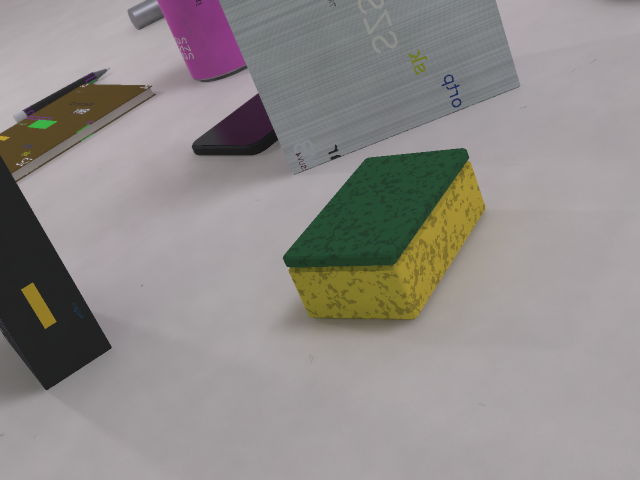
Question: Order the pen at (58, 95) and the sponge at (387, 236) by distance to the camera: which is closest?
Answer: sponge

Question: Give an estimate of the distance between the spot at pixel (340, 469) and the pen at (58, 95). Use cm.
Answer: 72.6

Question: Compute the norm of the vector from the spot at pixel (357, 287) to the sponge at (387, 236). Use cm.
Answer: 2.6

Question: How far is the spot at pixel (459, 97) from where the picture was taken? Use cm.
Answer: 58.2

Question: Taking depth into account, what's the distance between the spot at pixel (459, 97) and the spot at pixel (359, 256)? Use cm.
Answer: 21.4

